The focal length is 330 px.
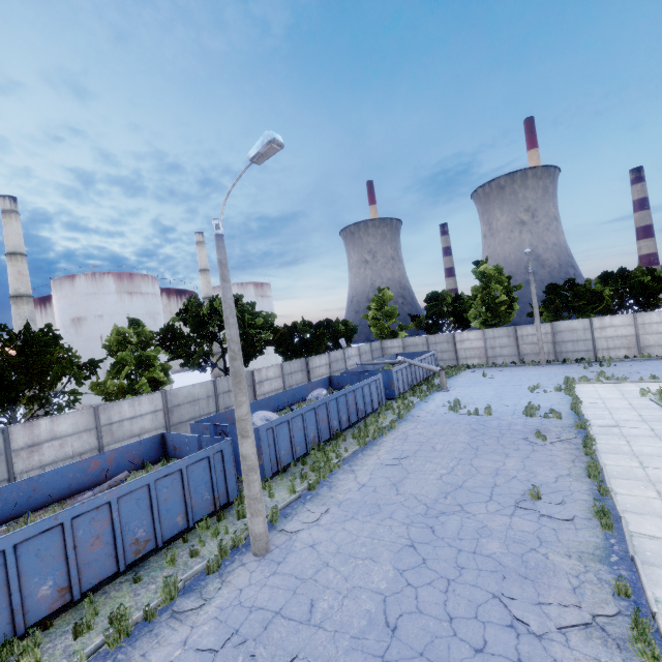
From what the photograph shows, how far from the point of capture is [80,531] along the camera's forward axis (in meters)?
7.91

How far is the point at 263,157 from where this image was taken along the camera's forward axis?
7863 millimetres

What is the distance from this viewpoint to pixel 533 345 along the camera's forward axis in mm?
31406

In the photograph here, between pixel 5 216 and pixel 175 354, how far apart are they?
29.0 m

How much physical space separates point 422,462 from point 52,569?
11345mm

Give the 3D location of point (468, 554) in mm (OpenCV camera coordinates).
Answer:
(3206, 5238, 7742)

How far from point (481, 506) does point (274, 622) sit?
6.30 m

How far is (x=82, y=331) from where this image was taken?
42.2 metres

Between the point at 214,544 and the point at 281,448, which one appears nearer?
the point at 214,544

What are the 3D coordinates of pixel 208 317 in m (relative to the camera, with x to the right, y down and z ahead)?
(-9.17, -1.04, 24.75)

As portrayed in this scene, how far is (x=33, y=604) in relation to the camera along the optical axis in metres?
7.10

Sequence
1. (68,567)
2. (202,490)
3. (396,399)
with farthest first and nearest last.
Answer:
(396,399), (202,490), (68,567)

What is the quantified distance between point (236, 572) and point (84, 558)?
3.61 meters

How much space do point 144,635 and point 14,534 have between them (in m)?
3.44

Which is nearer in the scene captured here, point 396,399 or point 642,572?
point 642,572

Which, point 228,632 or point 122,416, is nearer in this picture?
point 228,632

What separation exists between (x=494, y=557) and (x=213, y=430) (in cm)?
1115

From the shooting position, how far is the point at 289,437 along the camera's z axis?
14.3 m

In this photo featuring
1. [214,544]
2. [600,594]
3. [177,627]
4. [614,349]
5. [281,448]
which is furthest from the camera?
[614,349]

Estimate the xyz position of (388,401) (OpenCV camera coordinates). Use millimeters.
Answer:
(4165, 5141, 24016)

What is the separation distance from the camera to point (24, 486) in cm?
1030

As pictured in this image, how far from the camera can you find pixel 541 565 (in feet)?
23.1

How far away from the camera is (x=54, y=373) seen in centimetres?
1529
